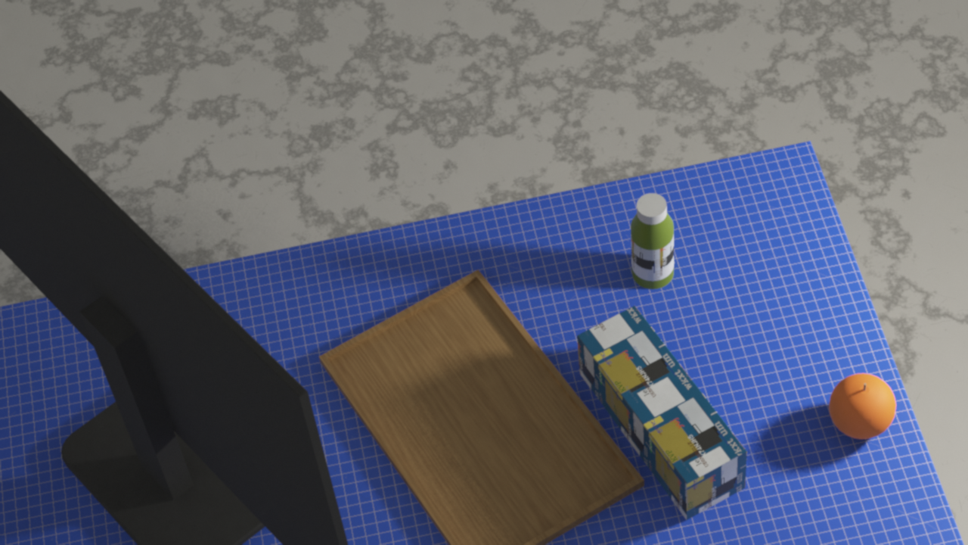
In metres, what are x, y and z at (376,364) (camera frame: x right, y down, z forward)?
(-0.110, 0.095, 2.178)

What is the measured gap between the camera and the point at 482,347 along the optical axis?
2180mm

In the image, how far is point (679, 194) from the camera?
2281 mm

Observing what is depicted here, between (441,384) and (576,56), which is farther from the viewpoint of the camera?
(576,56)

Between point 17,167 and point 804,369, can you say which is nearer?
point 17,167

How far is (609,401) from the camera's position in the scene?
2.103 meters

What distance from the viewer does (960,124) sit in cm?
314.6

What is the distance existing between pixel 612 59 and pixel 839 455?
130.9 cm

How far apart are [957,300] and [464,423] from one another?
1085mm

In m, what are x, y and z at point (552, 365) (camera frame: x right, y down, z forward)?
(0.070, 0.095, 2.151)

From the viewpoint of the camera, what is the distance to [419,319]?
7.242 ft

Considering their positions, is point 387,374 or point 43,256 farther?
point 387,374

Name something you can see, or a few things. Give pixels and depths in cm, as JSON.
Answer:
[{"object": "bottle", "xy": [652, 243], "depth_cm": 214.6}]

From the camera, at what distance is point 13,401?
7.182ft

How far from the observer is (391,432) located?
83.79 inches

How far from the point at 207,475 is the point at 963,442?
3.828 feet

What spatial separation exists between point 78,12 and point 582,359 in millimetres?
1587

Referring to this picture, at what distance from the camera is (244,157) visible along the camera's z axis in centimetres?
321.5
